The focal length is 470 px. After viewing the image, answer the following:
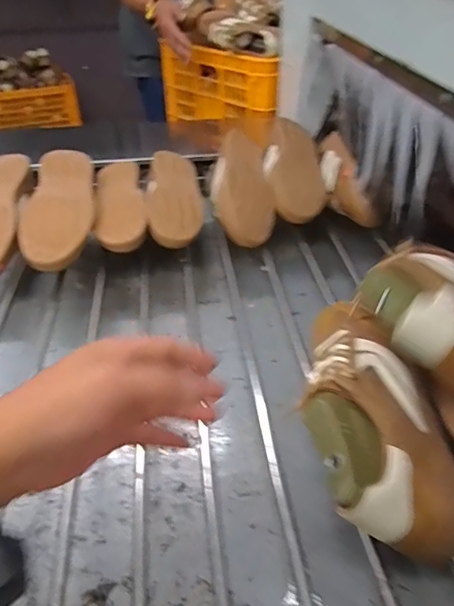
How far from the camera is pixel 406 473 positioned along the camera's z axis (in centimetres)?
37.1

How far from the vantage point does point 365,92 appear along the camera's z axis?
667mm

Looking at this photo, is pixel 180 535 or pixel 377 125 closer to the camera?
pixel 180 535

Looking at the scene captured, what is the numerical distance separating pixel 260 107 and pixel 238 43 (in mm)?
153

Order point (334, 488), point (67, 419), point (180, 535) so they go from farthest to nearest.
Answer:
point (180, 535), point (334, 488), point (67, 419)

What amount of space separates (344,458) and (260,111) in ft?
3.286

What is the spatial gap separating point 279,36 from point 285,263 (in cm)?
58.8

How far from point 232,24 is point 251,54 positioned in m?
0.079

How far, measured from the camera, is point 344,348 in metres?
0.495

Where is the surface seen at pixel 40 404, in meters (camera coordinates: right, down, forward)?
(-0.090, 0.049, 0.227)

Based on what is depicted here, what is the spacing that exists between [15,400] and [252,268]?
2.011 feet

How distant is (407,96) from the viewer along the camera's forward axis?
560 millimetres

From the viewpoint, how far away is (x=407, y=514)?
0.352 meters

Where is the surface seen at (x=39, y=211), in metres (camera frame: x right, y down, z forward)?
(-0.282, -0.138, 0.707)

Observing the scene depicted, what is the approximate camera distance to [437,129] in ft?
1.669

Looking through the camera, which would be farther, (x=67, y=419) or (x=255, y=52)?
(x=255, y=52)

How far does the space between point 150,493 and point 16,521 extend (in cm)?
13.2

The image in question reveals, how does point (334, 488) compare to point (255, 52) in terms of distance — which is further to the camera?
point (255, 52)

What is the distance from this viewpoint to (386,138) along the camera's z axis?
0.627 meters

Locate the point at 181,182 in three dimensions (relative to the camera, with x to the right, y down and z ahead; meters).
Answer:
(-0.075, -0.200, 0.786)

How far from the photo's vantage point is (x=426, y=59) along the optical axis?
0.799 meters

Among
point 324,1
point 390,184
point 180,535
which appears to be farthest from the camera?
point 324,1

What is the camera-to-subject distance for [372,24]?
84.0 cm
